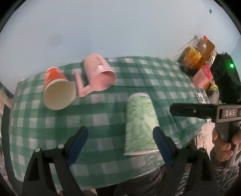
how much further back is the green checked tablecloth near (x=105, y=114) compared to the green leaf-print paper cup near (x=140, y=125)
A: 4.9 centimeters
B: 3.5 centimeters
C: 2.4 centimeters
D: 7.0 centimeters
D
What is the distance between the camera and the pink mug near (x=98, y=72)?
A: 11.8 centimeters
B: 20.7 centimeters
C: 36.3 centimeters
B
What's the camera depth reading for the spot at pixel (x=136, y=68)?
A: 11.8 centimeters
B: 20.1 centimeters
C: 6.9 centimeters
D: 34.3 centimeters
D
What's the range from the camera to the spot at pixel (x=133, y=109)?
A: 38.7 centimeters
B: 78.1 centimeters
C: 19.2 centimeters
C
